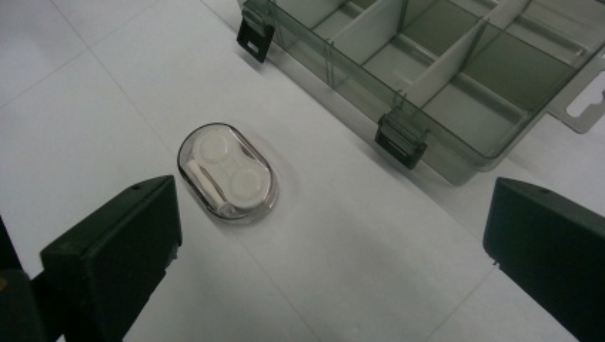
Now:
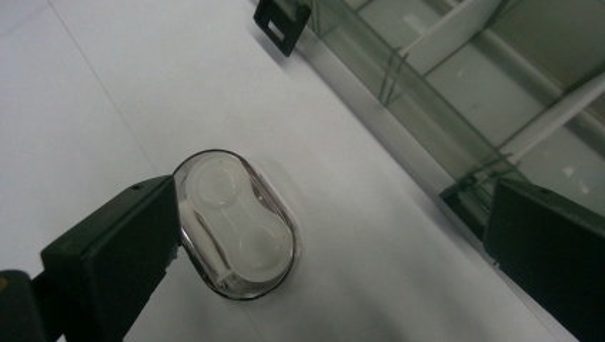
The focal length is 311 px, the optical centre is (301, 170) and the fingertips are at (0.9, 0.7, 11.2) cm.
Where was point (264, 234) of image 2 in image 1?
[250, 175]
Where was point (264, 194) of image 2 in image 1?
[249, 149]
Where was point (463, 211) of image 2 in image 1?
[389, 146]
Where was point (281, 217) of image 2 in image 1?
[262, 162]
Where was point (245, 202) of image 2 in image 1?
[236, 156]
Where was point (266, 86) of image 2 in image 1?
[248, 85]
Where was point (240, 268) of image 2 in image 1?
[233, 199]
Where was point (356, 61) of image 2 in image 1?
[309, 60]
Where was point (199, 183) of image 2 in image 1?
[202, 146]
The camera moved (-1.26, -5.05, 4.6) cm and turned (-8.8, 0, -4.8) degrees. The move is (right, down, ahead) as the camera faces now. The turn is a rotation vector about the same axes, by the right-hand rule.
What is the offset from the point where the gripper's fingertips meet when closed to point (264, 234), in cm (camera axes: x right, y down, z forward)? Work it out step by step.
Same point in image 1: (250, 175)
Lens distortion: small
Without the rotation = (250, 175) rotated by (8.8, 0, 4.8) degrees = (251, 123)
Shift in y = 123 - 234 = -111 px
Pixels from centre = 123 - 170 = -47 px
Depth = (focal length × move down - pixels from centre × move ahead) / shift = (311 × (-5.05) - (-47) × 4.6) / (-111) = (-1570.55 - (-216.2)) / (-111) = -1354.35 / (-111) = 12.2 cm
Right of the camera = (x - centre x) × depth / focal length = (264 - 301) × 12.2 / 311 = -1.5 cm
Down from the camera = (y - centre y) × depth / focal length = (234 - 170) × 12.2 / 311 = 2.5 cm
From the fingertips = (right, down, depth) - fingertips = (-1.5, 2.5, 12.2) - (0.9, 0.7, 11.2) = (-2.4, 1.8, 1.0) cm
Between the fingers? no
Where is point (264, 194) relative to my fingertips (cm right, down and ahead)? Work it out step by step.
Same point in image 1: (249, 149)
Lens distortion: small
Without the rotation = (249, 149) rotated by (8.8, 0, 4.8) degrees = (252, 96)
Shift in y = 96 - 194 = -98 px
Pixels from centre = 96 - 170 = -74 px
Depth = (focal length × move down - pixels from centre × move ahead) / shift = (311 × (-5.05) - (-74) × 4.6) / (-98) = (-1570.55 - (-340.4)) / (-98) = -1230.15 / (-98) = 12.6 cm
Right of the camera = (x - centre x) × depth / focal length = (264 - 301) × 12.6 / 311 = -1.5 cm
Down from the camera = (y - centre y) × depth / focal length = (194 - 170) × 12.6 / 311 = 1.0 cm
From the fingertips = (right, down, depth) - fingertips = (-1.5, 1.0, 12.6) - (0.9, 0.7, 11.2) = (-2.4, 0.3, 1.4) cm
Between the fingers? maybe
